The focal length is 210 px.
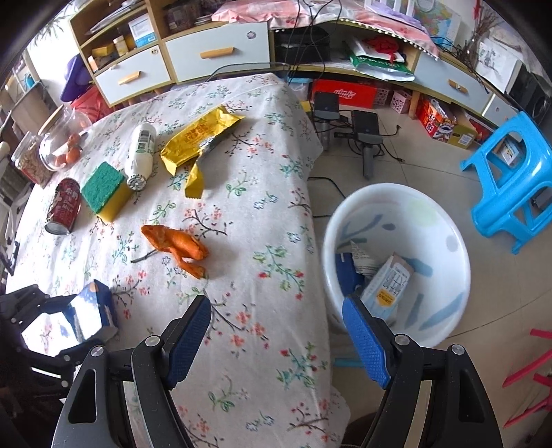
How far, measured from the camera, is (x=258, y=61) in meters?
0.547

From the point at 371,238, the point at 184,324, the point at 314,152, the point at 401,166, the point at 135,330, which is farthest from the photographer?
the point at 401,166

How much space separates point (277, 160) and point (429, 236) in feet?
0.739

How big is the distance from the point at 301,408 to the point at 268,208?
0.183 meters

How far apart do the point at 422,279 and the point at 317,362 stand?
0.227m

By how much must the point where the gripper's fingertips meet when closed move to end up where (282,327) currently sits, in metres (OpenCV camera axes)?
(0.003, 0.031, 0.031)

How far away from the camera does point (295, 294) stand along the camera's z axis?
0.560ft

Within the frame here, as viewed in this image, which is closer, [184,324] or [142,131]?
[184,324]

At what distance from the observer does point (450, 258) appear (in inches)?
8.13

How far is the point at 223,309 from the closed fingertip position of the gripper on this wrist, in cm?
6.3

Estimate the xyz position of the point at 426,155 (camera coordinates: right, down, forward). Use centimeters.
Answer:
(60.8, -35.4, 65.7)

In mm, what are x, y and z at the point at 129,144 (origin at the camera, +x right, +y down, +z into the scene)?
(-250, -166, 267)

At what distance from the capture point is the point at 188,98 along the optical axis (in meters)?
0.304

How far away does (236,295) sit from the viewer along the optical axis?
0.172m

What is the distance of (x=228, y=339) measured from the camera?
15.8cm

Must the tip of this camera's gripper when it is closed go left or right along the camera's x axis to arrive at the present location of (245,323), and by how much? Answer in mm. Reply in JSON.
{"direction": "left", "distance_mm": 27}

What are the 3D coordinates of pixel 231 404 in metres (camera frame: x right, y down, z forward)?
(-0.037, 0.132, 0.134)

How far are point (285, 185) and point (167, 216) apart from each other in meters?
0.131

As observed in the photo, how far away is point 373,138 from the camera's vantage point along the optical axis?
1.768 feet

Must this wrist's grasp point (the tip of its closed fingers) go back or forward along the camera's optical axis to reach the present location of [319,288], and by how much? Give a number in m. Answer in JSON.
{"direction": "forward", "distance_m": 0.049}

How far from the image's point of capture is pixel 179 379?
0.208 feet

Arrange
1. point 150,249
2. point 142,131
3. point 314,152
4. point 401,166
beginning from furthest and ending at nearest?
point 401,166 > point 314,152 > point 142,131 > point 150,249

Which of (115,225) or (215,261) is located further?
(115,225)

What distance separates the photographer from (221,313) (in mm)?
167

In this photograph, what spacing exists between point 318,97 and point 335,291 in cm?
69.1

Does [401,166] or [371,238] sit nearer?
[371,238]

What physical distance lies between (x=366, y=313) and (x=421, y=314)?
22.0cm
